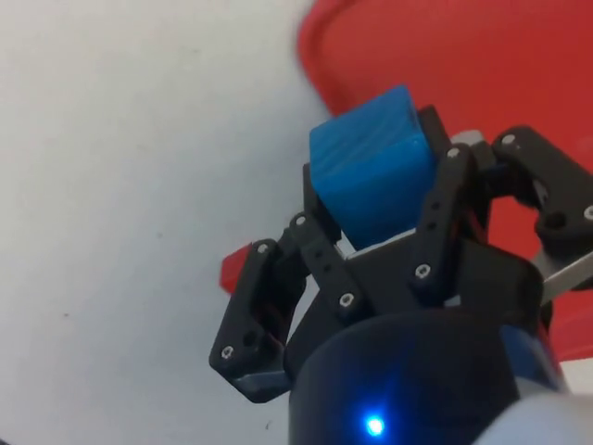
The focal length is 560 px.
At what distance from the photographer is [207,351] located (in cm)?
48.1

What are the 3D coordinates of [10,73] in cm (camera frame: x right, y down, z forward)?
(-16.4, -9.1, 32.5)

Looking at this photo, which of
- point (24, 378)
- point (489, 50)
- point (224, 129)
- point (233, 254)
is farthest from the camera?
point (24, 378)

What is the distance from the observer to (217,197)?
0.382m

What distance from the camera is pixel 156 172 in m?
0.368

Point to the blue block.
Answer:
(371, 171)

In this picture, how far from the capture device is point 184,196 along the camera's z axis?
38.0 cm

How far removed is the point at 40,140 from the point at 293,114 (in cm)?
15.7

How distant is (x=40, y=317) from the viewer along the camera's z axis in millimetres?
448

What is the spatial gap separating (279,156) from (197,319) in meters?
0.166

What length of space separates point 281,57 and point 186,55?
5.3 centimetres

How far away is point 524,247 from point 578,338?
0.104 m

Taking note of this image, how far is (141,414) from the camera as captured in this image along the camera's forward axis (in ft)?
1.749

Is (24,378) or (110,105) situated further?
(24,378)

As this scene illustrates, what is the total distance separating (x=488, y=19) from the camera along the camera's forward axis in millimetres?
313

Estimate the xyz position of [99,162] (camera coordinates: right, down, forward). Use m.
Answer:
(-0.127, -0.045, 0.362)

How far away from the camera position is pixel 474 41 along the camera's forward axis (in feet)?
1.051

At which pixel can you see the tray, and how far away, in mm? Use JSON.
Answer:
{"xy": [483, 73], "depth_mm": 332}

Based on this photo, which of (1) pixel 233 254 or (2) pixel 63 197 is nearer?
(2) pixel 63 197
